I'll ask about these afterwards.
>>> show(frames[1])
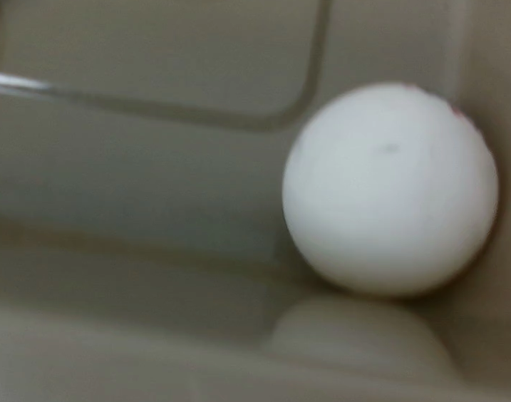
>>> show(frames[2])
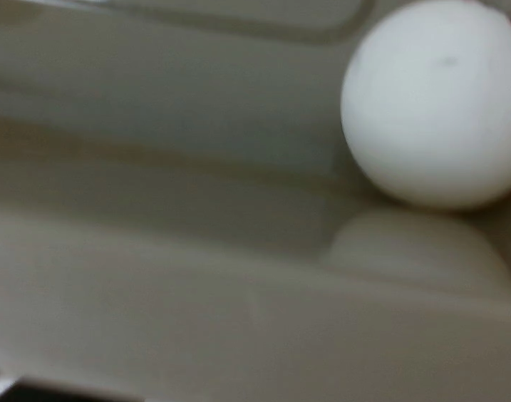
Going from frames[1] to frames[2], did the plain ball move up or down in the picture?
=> up
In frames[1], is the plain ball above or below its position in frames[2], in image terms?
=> below
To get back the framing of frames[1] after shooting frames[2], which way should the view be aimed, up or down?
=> up
